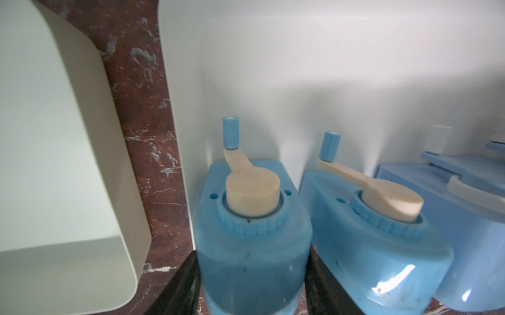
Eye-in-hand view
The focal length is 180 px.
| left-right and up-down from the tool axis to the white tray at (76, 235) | 15.1 cm left, then 3.7 cm down |
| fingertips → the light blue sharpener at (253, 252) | 3.2 cm |
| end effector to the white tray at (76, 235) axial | 4.4 cm |
